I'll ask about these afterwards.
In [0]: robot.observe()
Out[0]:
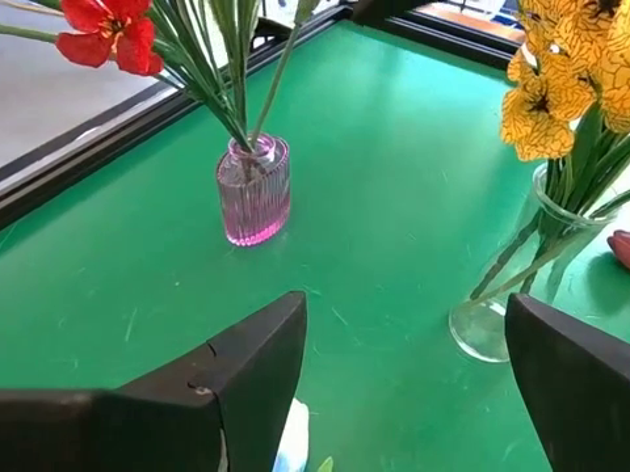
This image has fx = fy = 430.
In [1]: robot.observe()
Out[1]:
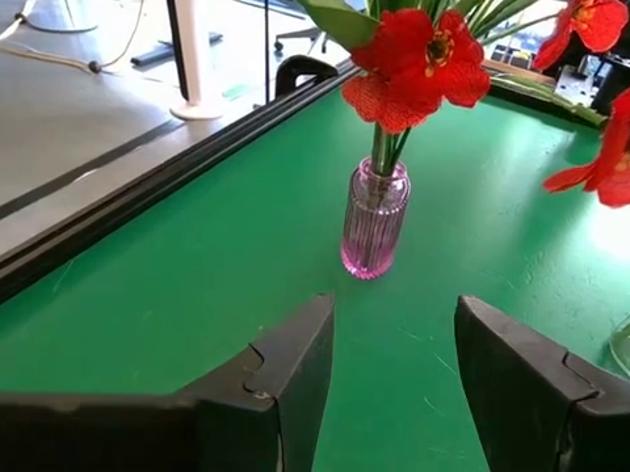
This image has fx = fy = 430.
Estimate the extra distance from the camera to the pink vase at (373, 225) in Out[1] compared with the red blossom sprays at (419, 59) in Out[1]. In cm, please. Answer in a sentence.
That's about 17.6 cm.
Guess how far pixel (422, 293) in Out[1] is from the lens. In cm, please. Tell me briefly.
31.8 cm or so.
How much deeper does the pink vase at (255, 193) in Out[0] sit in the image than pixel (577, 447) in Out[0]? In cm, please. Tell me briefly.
26.0 cm more distance.
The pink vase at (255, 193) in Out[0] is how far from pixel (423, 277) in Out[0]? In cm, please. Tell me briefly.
Straight line: 15.0 cm.
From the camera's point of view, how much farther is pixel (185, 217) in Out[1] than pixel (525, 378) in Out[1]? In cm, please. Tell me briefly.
By about 30.3 cm.
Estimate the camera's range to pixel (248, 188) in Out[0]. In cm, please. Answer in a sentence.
The depth is 32.5 cm.
